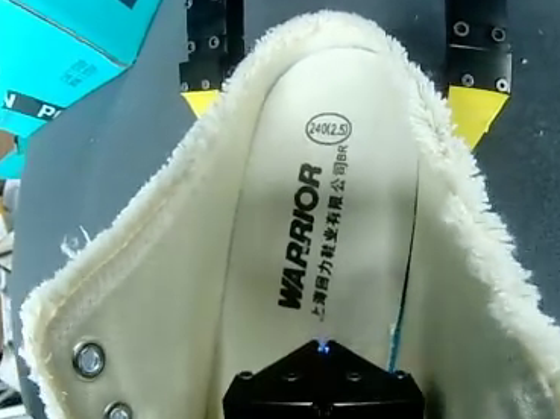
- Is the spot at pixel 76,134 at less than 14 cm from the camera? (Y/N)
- N
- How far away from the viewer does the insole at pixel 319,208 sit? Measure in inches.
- Its depth is about 4.1 in.
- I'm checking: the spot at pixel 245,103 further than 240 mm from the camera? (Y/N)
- N
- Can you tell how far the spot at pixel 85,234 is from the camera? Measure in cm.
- 19.9 cm or so.
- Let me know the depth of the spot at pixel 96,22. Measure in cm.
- 18.9 cm, roughly.
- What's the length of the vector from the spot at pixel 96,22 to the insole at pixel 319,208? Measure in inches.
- 9.2 in or so.
